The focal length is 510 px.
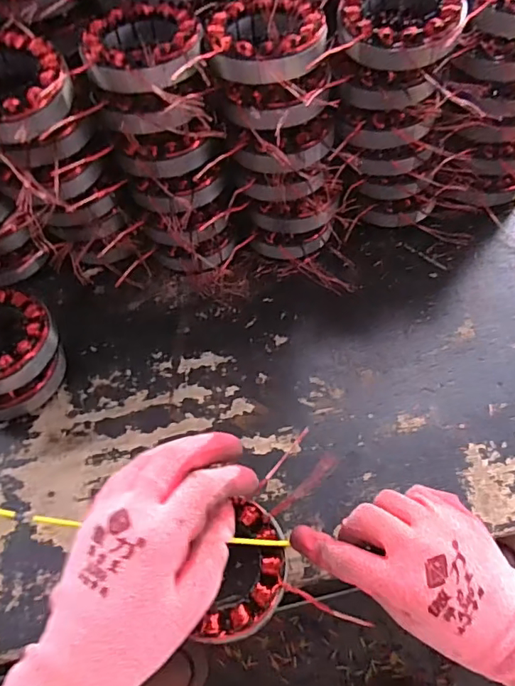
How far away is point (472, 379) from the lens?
0.42 m

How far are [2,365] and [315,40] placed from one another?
12.64 inches

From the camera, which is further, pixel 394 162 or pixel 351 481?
pixel 394 162

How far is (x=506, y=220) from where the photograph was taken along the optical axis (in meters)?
0.50

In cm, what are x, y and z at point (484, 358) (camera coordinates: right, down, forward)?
(19.1, 1.4, 42.6)

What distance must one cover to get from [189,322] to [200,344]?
0.084 ft

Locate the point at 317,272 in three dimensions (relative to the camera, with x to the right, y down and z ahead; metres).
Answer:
(0.058, -0.065, 0.483)

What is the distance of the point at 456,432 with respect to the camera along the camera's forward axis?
39.3 cm

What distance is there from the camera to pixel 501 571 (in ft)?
0.95

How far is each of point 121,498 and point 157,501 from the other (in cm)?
2.0

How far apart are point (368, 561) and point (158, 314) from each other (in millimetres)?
284

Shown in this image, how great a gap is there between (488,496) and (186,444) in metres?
0.23

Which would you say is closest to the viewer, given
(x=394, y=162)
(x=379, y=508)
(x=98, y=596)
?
(x=98, y=596)

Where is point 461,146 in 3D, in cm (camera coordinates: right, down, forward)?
(18.7, -17.8, 46.7)

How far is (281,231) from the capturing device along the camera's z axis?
1.513 feet

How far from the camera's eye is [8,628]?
1.124 ft

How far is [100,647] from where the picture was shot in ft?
0.79

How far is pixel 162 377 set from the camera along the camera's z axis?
1.443ft

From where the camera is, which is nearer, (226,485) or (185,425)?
(226,485)

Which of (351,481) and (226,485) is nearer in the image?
(226,485)

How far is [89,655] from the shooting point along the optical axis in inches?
9.42

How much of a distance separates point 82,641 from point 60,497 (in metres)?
0.16

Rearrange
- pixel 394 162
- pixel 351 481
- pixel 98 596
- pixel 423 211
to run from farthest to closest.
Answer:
1. pixel 423 211
2. pixel 394 162
3. pixel 351 481
4. pixel 98 596
